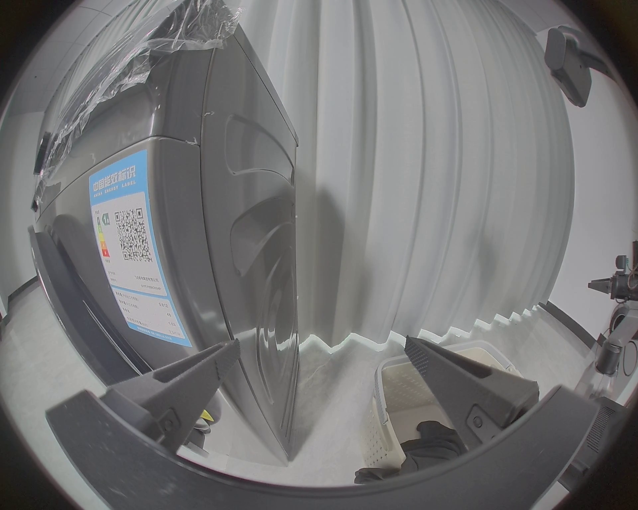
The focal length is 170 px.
What's the camera depth reading for point <232, 311>?
4.8 inches
dist point <338, 376> to point <278, 383>?
18.9 inches
Which sits closer to the camera, point <338, 376> or point <211, 148>, in this frame?
point <211, 148>
Could you estimate how far point <474, 280> is from the camera?
27.8 inches
